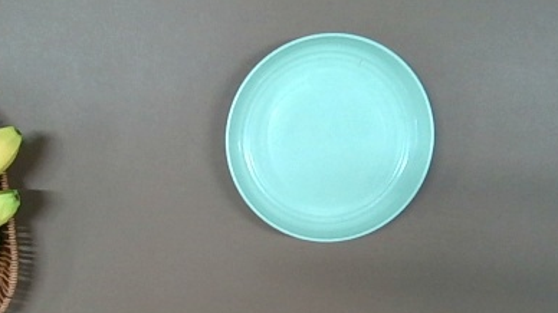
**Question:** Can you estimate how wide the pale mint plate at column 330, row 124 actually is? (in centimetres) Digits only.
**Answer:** 19.8

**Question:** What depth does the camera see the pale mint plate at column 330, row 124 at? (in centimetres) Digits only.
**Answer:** 55.1

